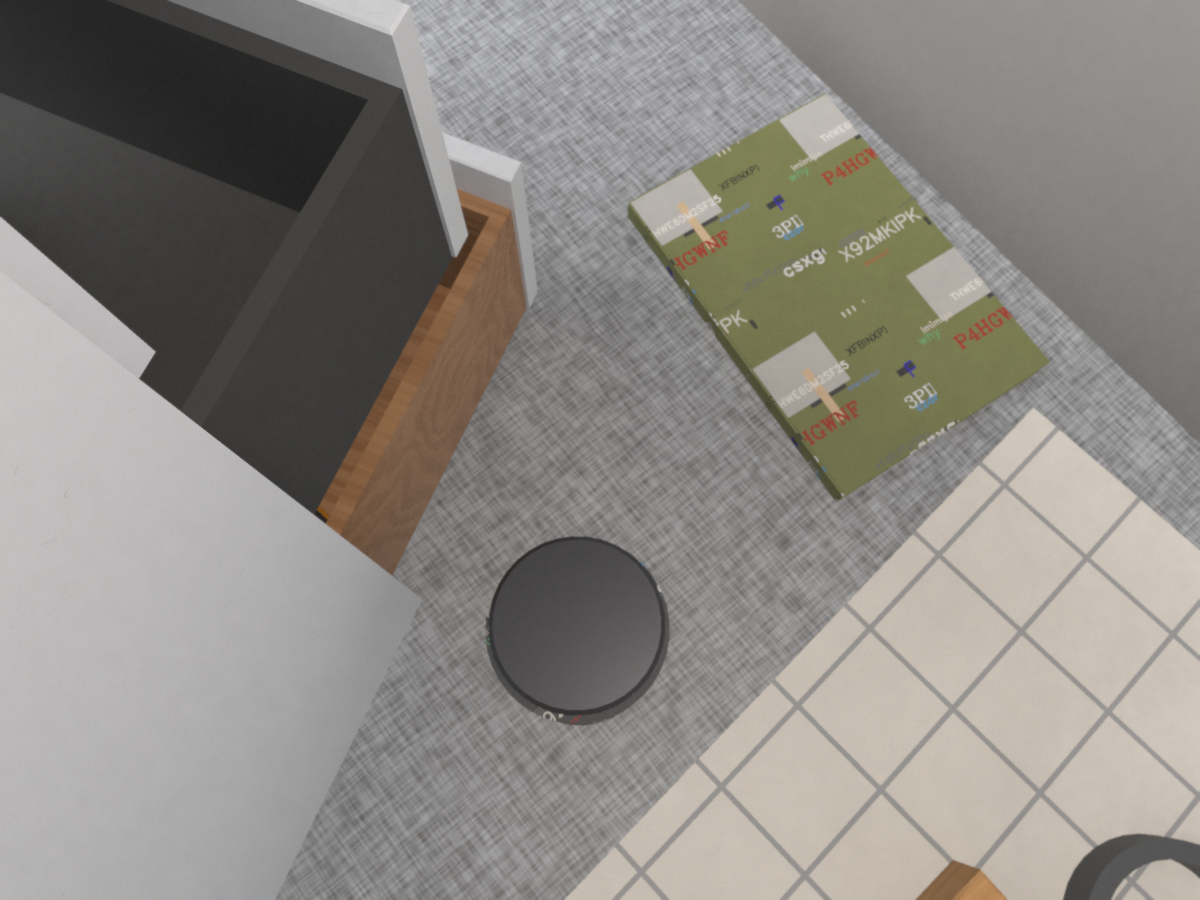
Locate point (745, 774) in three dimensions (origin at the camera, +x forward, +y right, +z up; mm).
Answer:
(484, 77, -172)

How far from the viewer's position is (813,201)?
57.0cm

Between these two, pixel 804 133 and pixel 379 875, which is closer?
pixel 379 875

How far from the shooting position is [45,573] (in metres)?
0.19

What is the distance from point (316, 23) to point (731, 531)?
343mm

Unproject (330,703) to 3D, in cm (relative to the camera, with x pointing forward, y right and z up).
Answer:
(42.1, -12.4, -11.7)

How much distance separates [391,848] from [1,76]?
40.6 centimetres

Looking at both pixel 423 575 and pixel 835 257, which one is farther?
pixel 835 257

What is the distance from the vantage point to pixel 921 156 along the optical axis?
93.5 centimetres

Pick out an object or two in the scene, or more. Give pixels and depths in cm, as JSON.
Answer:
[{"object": "book", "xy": [834, 294], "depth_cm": 55.1}]

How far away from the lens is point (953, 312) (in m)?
0.55

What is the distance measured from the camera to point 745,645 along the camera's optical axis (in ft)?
1.66

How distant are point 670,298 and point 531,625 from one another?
0.26 m

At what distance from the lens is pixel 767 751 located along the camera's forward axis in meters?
0.49

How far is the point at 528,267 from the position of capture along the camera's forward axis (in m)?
0.51

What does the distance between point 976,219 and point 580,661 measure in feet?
2.43

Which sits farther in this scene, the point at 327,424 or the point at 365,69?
the point at 327,424

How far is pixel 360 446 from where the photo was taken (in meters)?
0.52
